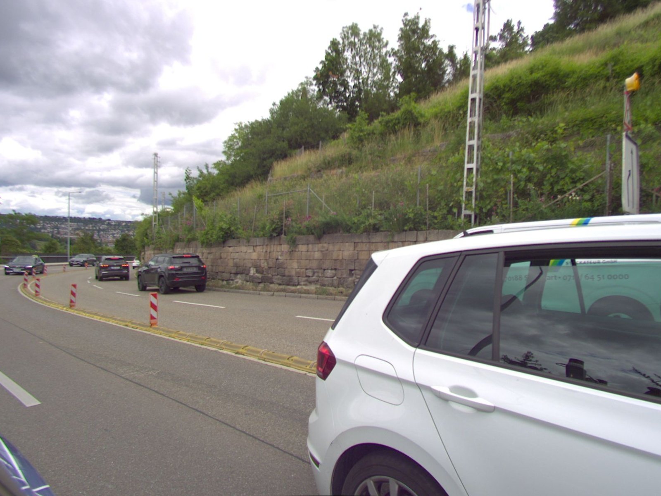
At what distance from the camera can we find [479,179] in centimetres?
1091

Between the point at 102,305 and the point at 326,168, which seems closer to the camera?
the point at 102,305

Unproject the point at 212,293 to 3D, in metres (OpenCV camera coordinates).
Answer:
(-4.87, 1.82, 17.02)

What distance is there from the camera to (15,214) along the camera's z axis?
198 ft

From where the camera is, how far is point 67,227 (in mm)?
61596

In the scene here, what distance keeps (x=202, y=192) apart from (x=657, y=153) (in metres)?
29.6

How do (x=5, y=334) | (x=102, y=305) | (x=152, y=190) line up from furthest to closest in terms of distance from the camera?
(x=152, y=190) > (x=102, y=305) > (x=5, y=334)

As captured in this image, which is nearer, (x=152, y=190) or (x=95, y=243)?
(x=152, y=190)

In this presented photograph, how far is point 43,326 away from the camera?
355 inches

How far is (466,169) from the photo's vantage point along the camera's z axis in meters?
11.7

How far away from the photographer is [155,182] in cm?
3207

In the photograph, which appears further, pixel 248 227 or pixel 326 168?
pixel 326 168

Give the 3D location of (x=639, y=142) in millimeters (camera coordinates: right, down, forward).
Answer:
(8473, -2810, 11212)

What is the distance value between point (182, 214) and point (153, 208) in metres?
7.42

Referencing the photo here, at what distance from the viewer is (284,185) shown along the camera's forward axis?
22.7 meters

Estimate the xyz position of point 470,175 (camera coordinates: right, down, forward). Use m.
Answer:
(3.93, -1.98, 11.50)

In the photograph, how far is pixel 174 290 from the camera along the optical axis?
15822 millimetres

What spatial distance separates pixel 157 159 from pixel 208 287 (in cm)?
1952

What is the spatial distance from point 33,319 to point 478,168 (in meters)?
12.2

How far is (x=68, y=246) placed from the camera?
61.9 meters

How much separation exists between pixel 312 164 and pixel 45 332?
16299mm

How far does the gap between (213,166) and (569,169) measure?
29288 mm

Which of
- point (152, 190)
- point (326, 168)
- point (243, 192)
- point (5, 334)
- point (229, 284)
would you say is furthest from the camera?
point (152, 190)
